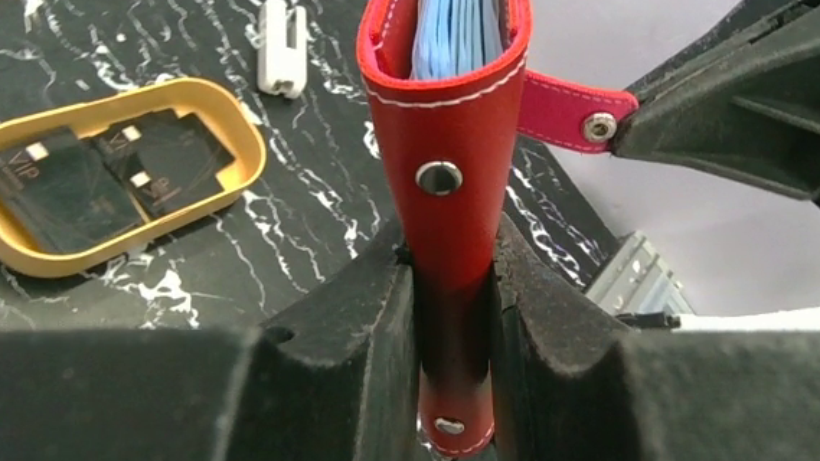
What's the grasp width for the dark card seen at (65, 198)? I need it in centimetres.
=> 8 centimetres
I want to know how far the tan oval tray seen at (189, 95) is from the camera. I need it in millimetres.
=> 503 millimetres
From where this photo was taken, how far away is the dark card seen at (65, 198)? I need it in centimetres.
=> 41 centimetres
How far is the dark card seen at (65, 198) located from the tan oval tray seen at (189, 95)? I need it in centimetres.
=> 13 centimetres
